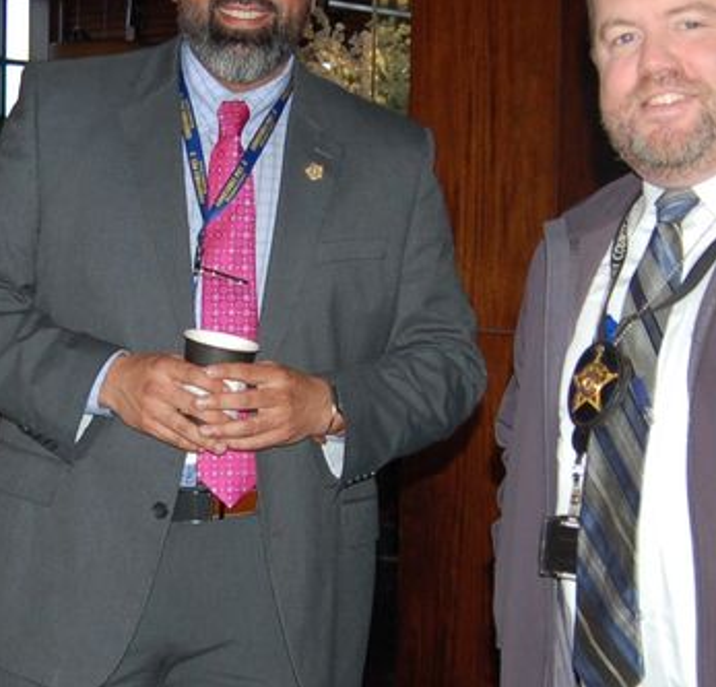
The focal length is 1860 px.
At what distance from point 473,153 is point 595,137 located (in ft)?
1.08

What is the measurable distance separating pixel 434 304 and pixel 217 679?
64cm

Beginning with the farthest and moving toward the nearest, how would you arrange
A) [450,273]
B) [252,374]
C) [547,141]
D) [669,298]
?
[547,141] → [450,273] → [252,374] → [669,298]

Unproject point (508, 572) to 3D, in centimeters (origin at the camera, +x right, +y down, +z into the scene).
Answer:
(17, 26, 214)

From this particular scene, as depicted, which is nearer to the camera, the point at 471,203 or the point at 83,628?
the point at 83,628

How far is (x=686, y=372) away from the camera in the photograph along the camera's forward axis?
1932 millimetres

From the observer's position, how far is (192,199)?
106 inches

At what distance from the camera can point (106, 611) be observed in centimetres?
256

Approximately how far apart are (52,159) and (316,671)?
82cm

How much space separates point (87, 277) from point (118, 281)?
0.05 meters

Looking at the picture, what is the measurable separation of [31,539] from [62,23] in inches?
562

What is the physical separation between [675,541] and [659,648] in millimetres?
117

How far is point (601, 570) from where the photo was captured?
1976 millimetres

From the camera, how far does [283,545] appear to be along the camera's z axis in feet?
8.56

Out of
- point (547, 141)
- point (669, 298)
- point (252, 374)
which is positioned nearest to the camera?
point (669, 298)

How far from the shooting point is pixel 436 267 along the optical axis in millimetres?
2817

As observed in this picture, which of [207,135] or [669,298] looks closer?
[669,298]

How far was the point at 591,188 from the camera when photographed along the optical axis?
4.87 metres

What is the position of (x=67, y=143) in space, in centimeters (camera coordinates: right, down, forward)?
(-41, -28, 267)

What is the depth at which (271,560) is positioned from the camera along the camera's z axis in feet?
8.53

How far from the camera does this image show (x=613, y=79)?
2005mm

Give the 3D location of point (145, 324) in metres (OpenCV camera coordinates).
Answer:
(-0.29, -0.03, 2.61)

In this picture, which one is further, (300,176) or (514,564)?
(300,176)
